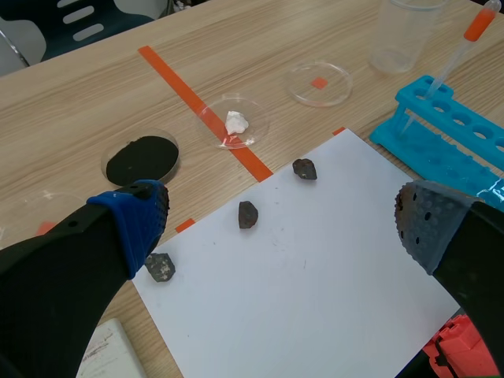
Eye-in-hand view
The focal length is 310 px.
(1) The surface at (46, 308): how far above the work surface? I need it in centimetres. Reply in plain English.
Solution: Measured up from the work surface, the surface at (46, 308) is at 20.9 centimetres.
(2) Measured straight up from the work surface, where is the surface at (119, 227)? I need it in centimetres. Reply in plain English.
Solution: The surface at (119, 227) is 19.8 centimetres above the work surface.
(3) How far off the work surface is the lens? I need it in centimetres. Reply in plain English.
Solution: The camera is 27.5 centimetres above the work surface.
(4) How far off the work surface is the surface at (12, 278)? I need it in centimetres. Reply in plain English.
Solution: Measured up from the work surface, the surface at (12, 278) is at 22.1 centimetres.
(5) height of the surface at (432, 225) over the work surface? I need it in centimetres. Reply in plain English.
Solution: Measured up from the work surface, the surface at (432, 225) is at 19.3 centimetres.
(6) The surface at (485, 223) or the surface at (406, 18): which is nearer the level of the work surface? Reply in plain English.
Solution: The one that's lower is the surface at (406, 18).
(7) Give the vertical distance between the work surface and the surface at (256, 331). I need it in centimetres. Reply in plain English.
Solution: The surface at (256, 331) is 0.0 centimetres above the work surface.
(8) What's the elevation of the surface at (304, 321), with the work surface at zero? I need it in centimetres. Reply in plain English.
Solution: Measured up from the work surface, the surface at (304, 321) is at 0.0 centimetres.
